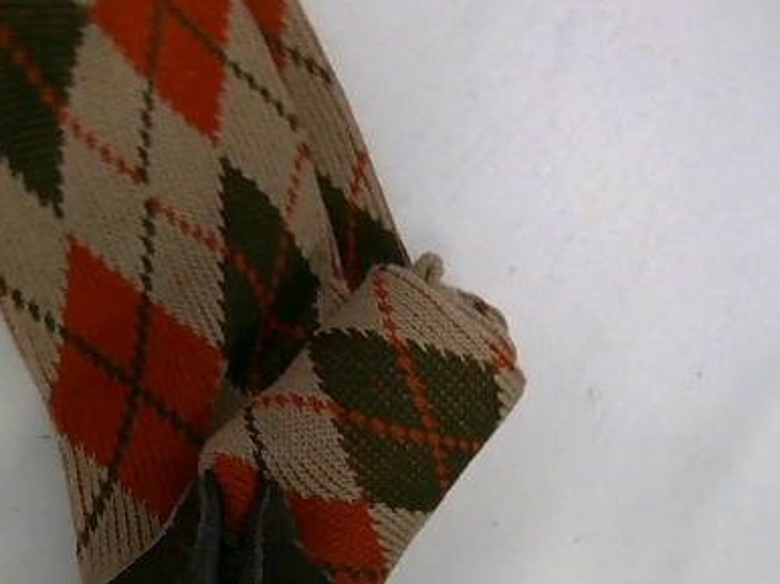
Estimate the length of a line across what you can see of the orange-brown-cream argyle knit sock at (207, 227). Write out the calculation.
True span ≈ 8.5 cm
Edges: (1, 303), (369, 168)
Span in pixels = sqrt((369 - 1)^2 + (303 - 168)^2) = 392 px
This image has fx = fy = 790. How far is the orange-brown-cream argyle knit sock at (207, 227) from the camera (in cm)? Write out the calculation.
Depth = focal length * true span / span in pixels = 790 * 8.5 / 392 = 17.1 cm
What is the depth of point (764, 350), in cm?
24.4
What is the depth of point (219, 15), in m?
0.162
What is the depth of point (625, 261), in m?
0.221
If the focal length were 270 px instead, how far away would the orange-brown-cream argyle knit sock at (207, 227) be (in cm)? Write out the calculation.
Depth = focal length * true span / span in pixels = 270 * 8.5 / 392 = 5.9 cm
